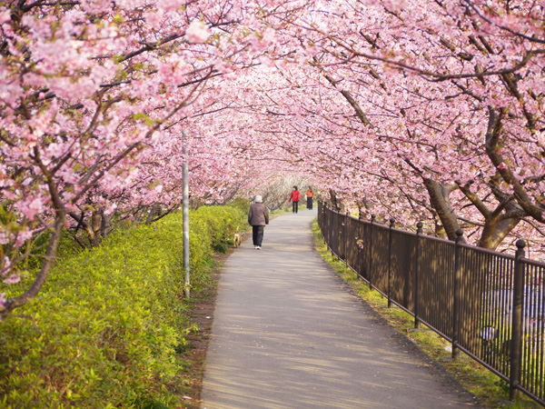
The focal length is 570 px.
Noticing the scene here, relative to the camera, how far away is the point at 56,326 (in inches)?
143

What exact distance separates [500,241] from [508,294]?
3436 mm

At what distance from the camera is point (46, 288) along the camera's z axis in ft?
17.1

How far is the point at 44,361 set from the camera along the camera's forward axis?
346 centimetres

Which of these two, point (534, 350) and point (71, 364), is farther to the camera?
point (534, 350)

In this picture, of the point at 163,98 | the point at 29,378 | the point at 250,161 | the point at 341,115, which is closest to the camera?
the point at 29,378

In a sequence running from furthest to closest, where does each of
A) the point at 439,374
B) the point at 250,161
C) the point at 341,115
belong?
1. the point at 250,161
2. the point at 341,115
3. the point at 439,374

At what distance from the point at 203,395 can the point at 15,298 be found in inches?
95.9

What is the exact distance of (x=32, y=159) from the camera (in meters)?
3.38

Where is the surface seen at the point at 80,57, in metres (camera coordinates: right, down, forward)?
(-0.96, -0.74, 2.87)

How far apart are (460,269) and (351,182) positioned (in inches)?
324

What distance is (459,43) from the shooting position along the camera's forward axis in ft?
24.6

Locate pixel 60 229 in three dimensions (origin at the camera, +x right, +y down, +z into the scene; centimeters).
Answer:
(-130, 15, 351)

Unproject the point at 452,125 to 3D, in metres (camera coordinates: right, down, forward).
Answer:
(2.59, -1.13, 8.21)

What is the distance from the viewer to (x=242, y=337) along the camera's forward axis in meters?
7.53

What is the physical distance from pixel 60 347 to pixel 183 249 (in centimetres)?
611

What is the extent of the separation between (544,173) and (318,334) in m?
3.48

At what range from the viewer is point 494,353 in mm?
5547

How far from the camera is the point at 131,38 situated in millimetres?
5539

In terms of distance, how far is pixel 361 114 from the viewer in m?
9.05

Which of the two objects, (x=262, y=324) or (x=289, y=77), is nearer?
(x=262, y=324)

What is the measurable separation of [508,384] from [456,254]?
1618 millimetres

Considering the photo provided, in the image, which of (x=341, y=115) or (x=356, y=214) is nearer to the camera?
(x=341, y=115)
